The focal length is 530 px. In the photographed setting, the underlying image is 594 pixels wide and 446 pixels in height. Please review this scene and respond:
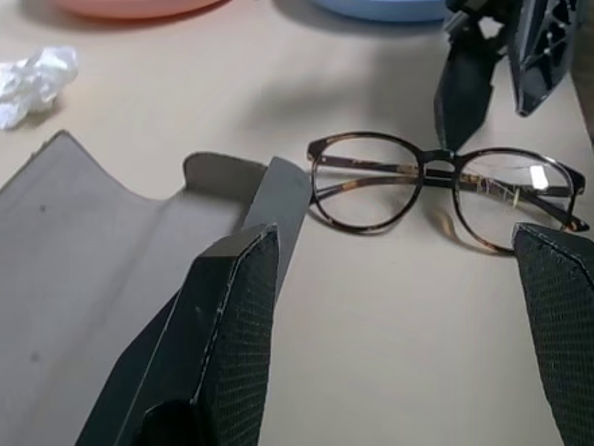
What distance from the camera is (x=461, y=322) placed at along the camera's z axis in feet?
0.64

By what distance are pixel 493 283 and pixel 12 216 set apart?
0.19m

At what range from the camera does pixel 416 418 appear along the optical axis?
0.17 metres

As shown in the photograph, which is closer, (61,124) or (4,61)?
(61,124)

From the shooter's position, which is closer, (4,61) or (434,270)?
(434,270)

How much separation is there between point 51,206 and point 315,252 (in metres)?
0.11

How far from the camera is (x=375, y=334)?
193 millimetres

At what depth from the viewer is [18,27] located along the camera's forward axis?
0.44 m

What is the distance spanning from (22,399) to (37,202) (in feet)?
0.27

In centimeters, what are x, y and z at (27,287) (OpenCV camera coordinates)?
(-10.7, 2.6, 22.3)

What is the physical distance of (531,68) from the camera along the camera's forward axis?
0.653ft

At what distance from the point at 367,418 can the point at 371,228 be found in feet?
0.29

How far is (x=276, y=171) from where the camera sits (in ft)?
0.72

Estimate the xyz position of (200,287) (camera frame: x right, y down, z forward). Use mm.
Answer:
(-13, 9, 77)

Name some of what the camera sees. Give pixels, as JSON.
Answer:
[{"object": "glasses", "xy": [442, 183]}]

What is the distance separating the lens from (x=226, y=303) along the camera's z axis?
74 millimetres

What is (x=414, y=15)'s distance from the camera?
39.1cm
